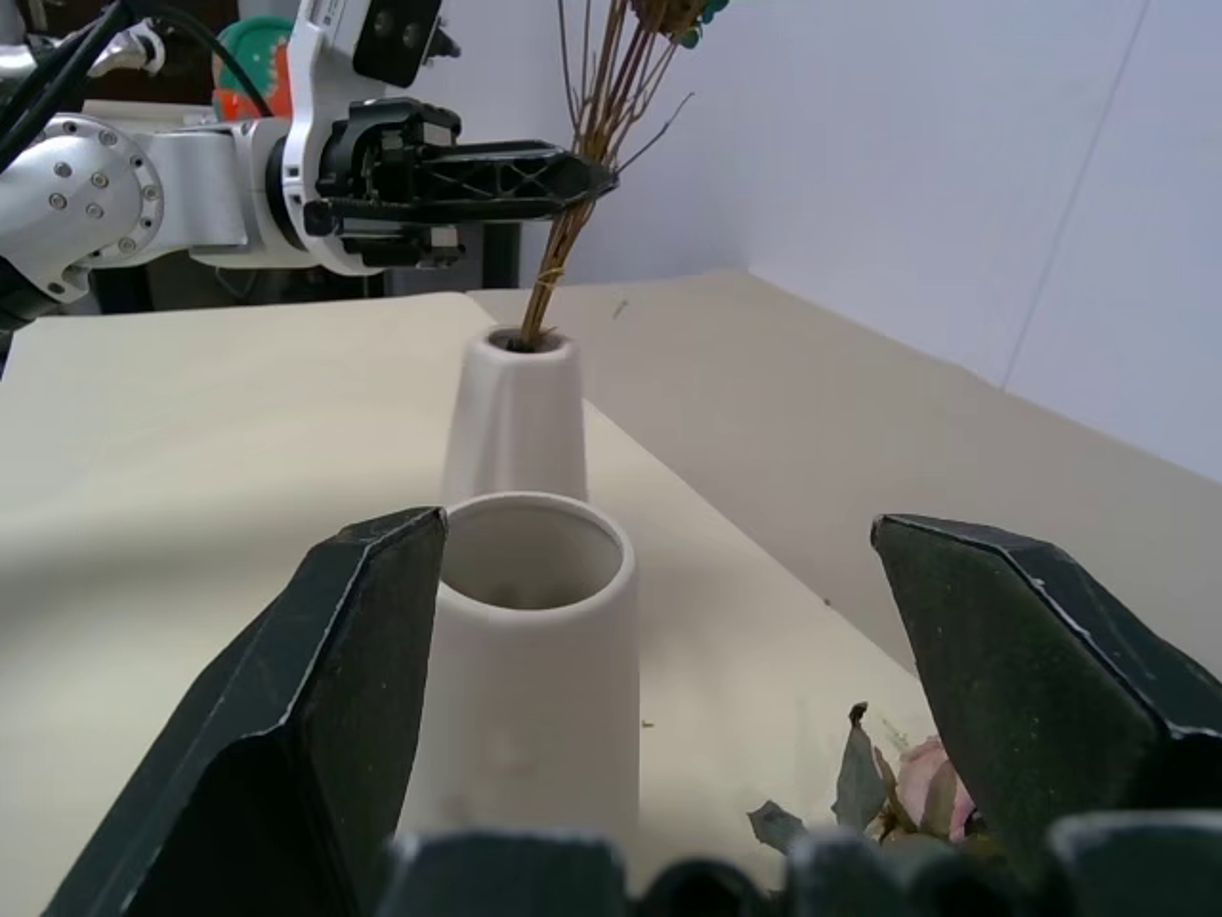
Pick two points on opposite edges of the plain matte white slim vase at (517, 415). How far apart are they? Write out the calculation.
Actual size ≈ 5.3 cm
Edge pixels: (453, 418), (583, 412)
Size in pixels = √((583 - 453)² + (418 - 412)²) = 130 px
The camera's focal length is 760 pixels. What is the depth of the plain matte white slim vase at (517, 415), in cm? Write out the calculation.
Depth = focal length × actual size / size in pixels = 760 × 5.3 / 130 = 31.0 cm
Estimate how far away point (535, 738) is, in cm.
18.1
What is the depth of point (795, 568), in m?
0.43
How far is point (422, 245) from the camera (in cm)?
29.2
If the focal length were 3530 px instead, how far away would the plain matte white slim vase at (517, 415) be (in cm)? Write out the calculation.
Depth = focal length × actual size / size in pixels = 3530 × 5.3 / 130 = 143.9 cm
